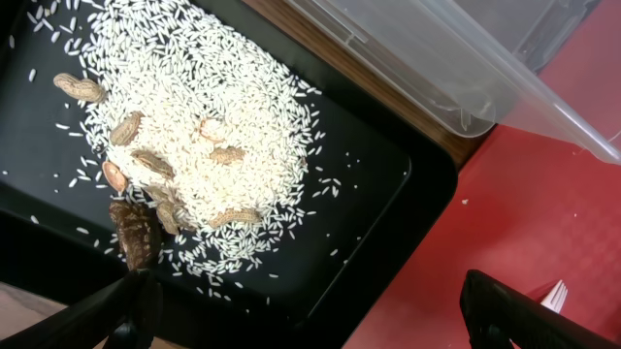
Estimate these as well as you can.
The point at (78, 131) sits 18 cm from the camera.
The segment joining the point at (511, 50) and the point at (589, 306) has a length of 26 cm.
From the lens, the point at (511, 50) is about 21 cm away.
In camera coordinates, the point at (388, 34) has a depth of 19 cm.
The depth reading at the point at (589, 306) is 30 cm.
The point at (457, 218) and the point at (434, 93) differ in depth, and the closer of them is the point at (434, 93).
